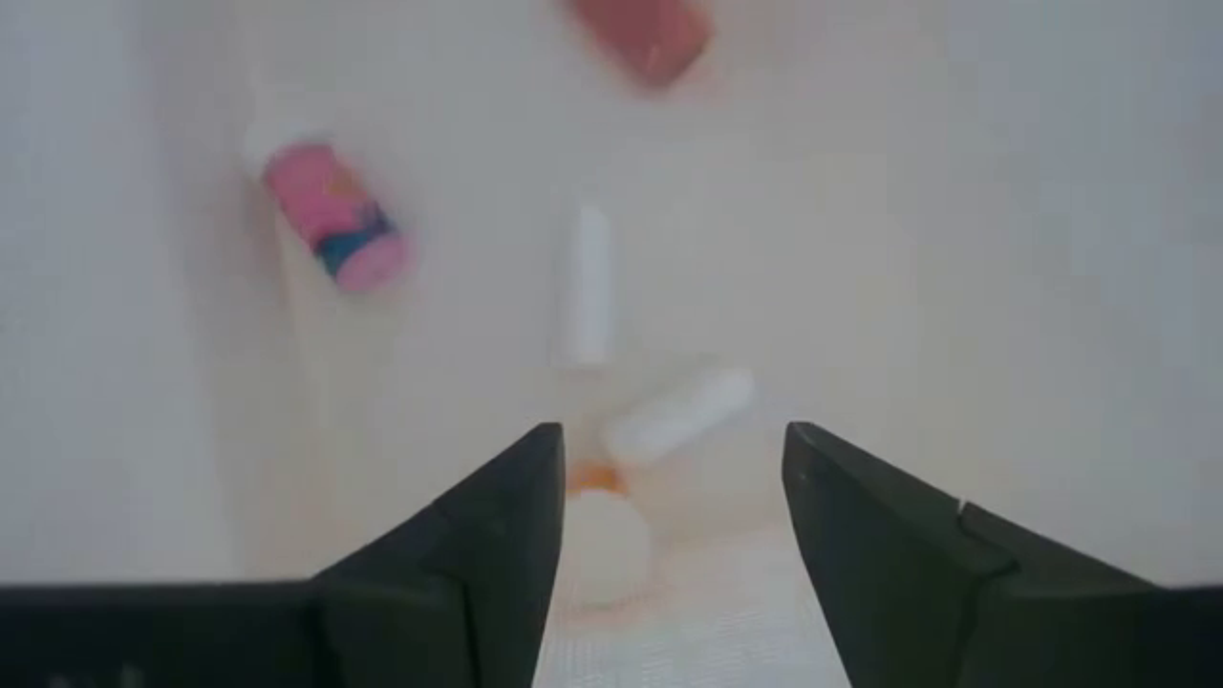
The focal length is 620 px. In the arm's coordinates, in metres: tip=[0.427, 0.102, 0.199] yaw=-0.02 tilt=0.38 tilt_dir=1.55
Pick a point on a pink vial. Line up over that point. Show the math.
Pink vial: pixel (333, 216)
Spot straight below the gripper: (630, 389)
Gap right in the image ≈ -0.133 m
Gap up in the image ≈ 0.077 m
Image right, in the arm's axes = (cos(yaw), sin(yaw)) = (cos(-0.02), sin(-0.02)) = (1.000, -0.020)
Image up, in the arm's axes = (-sin(yaw), cos(yaw)) = (0.020, 1.000)
Move = gap right · image right + gap up · image up = -0.133 · (1.000, -0.020) + 0.077 · (0.020, 1.000) = (-0.131, 0.080) m
Goal = tip + move = (0.427, 0.102) + (-0.131, 0.080) = (0.296, 0.182) m
Length of the move = √((-0.131)² + 0.080²) = 0.153 m
Lined up already (within 0.02 m)? 0.153 ≥ 0.02, so no
